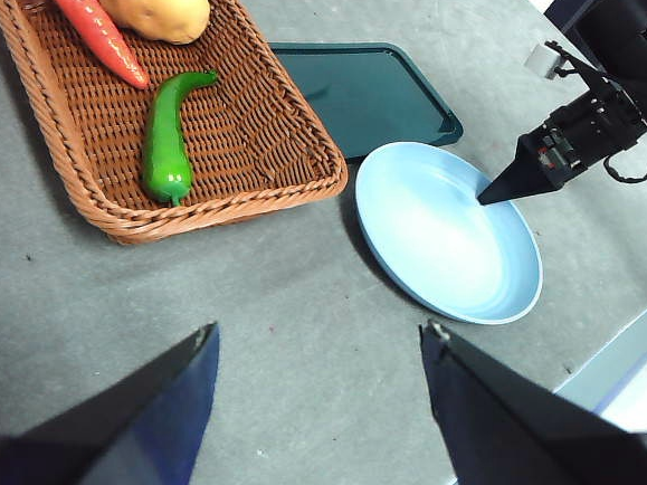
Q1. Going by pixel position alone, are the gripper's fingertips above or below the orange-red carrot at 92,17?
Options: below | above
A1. below

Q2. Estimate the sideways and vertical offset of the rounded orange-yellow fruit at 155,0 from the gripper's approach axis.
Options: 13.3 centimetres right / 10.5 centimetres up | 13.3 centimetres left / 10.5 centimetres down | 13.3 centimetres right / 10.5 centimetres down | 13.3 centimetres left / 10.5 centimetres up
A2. 13.3 centimetres left / 10.5 centimetres up

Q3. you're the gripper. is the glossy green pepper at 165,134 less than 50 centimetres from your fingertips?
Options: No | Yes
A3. Yes

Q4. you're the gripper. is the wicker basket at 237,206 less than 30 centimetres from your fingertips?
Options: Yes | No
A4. Yes

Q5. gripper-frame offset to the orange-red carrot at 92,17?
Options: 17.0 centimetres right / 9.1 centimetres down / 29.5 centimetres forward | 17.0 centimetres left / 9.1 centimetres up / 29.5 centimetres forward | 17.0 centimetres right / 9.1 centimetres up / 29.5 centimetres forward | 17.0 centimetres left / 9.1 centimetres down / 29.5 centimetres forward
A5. 17.0 centimetres left / 9.1 centimetres up / 29.5 centimetres forward

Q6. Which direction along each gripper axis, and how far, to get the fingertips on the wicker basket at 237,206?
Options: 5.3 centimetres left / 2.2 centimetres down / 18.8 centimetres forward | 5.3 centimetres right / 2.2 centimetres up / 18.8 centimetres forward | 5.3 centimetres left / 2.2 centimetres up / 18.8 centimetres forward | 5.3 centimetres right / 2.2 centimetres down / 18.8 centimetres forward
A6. 5.3 centimetres left / 2.2 centimetres down / 18.8 centimetres forward

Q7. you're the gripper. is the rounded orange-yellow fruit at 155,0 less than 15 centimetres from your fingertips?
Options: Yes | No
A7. No

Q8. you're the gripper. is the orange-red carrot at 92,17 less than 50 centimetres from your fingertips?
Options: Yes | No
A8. Yes

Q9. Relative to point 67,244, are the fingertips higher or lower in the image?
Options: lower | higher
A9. lower

